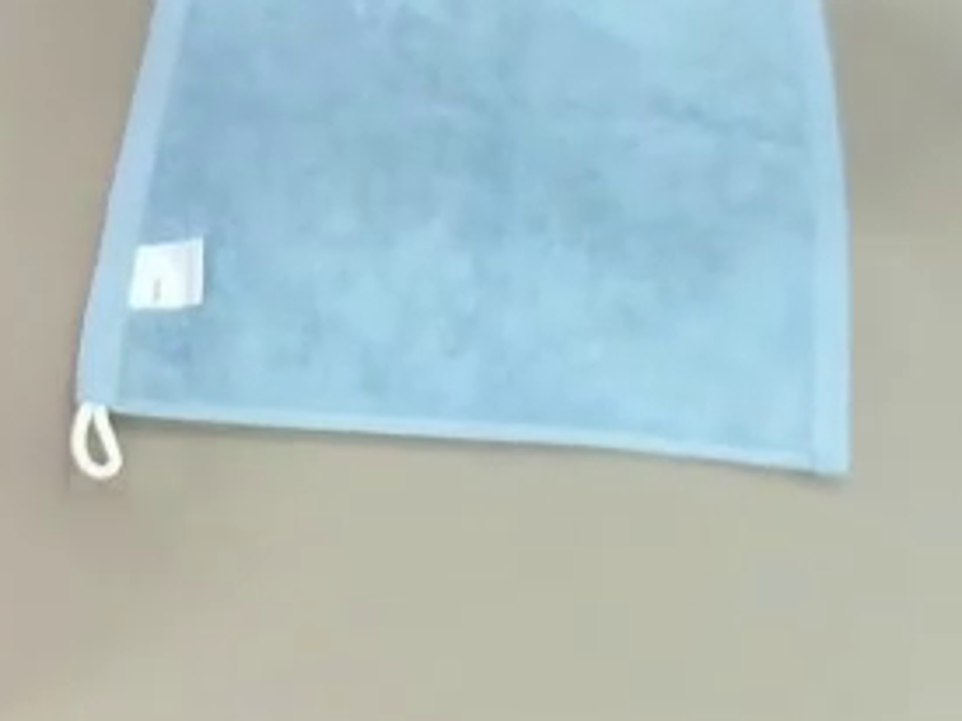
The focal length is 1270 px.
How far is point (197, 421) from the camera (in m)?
0.541
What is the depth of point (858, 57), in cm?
62.8
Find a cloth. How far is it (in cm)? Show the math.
Pixel: (481, 169)
Edge pixels: (120, 162), (837, 162)
Apparent size = 837 - 120 = 717 px
Actual size: about 35.3 cm
Distance = focal length * actual size / apparent size = 1270 * 35.3 / 717 = 62.5 cm
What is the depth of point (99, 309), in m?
0.556
